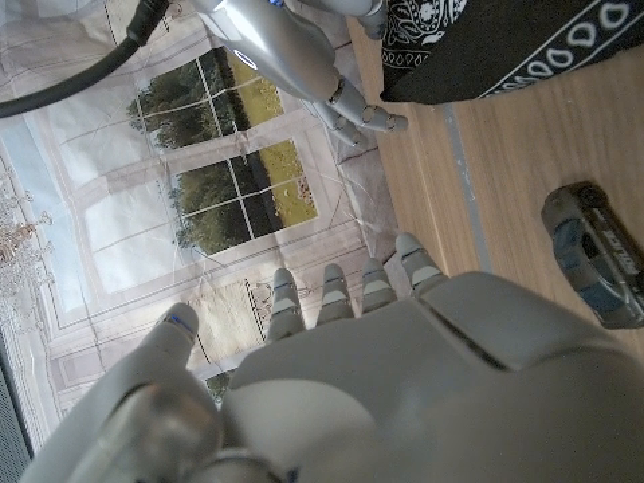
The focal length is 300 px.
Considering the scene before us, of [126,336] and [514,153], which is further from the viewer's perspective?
[126,336]

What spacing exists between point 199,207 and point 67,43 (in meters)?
0.41

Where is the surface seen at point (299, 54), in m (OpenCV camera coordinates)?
(-0.017, -0.121, 0.213)

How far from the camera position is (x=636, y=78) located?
150 mm

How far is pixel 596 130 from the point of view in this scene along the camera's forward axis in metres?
0.17

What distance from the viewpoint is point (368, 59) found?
1.629ft

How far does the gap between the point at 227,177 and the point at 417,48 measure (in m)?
0.37

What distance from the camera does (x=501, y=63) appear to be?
16.7 cm

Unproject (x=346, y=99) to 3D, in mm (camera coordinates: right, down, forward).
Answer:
(19, -109, 258)

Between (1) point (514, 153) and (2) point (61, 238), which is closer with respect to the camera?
(1) point (514, 153)

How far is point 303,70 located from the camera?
0.22 m

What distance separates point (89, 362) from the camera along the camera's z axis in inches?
20.24

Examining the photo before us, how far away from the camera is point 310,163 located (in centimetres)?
56.2

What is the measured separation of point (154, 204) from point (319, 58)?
1.340 feet

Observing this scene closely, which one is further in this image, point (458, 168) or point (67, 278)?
point (67, 278)

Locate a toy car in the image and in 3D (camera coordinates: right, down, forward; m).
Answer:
[605, 252], at (0.139, 0.006, 0.167)

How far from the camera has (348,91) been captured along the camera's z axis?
0.26 m

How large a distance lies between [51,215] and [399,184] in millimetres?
648
